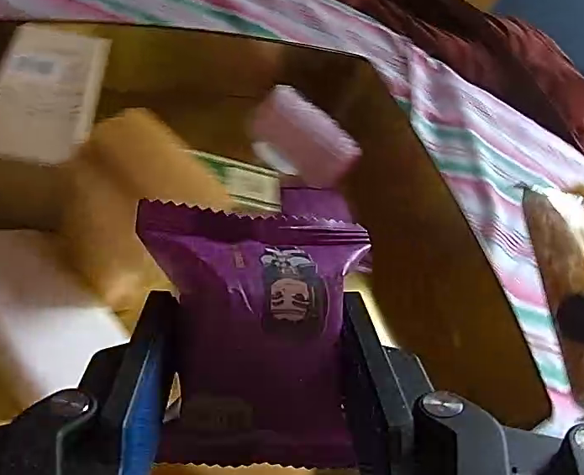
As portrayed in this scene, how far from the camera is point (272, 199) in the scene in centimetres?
27.1

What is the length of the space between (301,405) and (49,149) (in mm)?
161

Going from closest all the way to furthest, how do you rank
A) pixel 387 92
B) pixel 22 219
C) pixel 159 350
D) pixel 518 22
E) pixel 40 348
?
pixel 159 350 < pixel 40 348 < pixel 22 219 < pixel 387 92 < pixel 518 22

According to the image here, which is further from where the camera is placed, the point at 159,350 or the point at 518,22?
the point at 518,22

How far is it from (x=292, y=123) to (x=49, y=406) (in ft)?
0.84

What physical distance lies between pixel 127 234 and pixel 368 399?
117 millimetres

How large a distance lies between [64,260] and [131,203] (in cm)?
5.0

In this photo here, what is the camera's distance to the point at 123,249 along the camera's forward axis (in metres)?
0.18

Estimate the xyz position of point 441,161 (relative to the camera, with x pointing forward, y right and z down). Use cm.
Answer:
(42.6, 12.8, -6.2)

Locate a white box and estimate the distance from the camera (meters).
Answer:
(39, 102), 0.213 meters

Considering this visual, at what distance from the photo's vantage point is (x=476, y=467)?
0.06 meters

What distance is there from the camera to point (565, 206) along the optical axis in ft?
0.68

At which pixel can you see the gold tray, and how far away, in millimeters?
(442, 203), 307 millimeters

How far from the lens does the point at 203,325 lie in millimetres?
105

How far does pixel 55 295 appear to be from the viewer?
18.8 centimetres

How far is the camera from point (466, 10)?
0.63 m

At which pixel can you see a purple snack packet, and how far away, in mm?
(261, 321), 106 mm

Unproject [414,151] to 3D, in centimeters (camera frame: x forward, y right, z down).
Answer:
(32.3, 7.9, -5.4)

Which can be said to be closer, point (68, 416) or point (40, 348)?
point (68, 416)

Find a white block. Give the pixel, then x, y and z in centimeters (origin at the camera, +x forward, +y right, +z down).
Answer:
(22, 313), at (17.1, -9.8, 3.1)

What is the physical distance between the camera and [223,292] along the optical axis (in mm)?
106

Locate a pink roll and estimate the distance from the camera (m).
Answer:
(303, 136), 0.306 m
